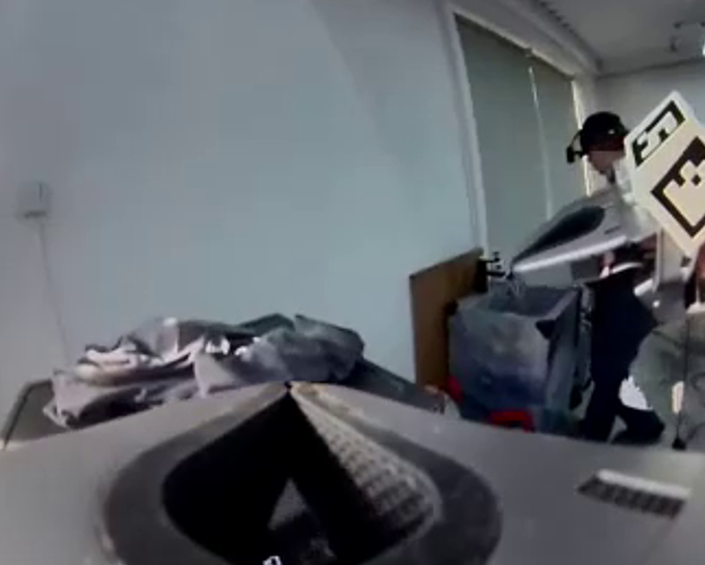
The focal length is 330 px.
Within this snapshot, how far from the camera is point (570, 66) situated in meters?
3.319

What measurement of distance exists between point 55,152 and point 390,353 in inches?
55.52

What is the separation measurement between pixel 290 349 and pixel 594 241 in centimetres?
37.3

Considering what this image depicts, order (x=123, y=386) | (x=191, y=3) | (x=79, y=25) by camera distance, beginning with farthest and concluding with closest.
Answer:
(x=191, y=3)
(x=79, y=25)
(x=123, y=386)

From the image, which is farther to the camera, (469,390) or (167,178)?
(469,390)

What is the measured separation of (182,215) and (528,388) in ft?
4.896

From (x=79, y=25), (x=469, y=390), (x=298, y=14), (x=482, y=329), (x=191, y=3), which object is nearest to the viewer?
(x=79, y=25)

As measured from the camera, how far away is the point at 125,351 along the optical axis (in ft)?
1.480

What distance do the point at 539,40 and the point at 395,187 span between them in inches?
112.83

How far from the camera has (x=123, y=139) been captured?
0.686 meters

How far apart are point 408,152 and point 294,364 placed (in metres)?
1.210

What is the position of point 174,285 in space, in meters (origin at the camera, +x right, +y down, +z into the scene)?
(-0.498, 0.022, 0.850)

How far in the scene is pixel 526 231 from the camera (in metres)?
2.556

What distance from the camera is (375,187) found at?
1.282 meters

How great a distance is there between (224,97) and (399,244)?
0.904 m

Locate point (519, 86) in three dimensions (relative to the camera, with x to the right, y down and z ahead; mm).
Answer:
(1511, -1608, 2451)

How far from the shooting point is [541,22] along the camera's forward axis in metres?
2.288

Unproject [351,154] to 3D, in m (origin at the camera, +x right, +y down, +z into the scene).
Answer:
(0.005, -0.479, 1.184)

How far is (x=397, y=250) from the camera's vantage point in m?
1.410

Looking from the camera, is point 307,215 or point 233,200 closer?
point 233,200

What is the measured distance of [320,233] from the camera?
1.144 m

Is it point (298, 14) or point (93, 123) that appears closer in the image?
point (93, 123)

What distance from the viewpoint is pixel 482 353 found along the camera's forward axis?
1536mm
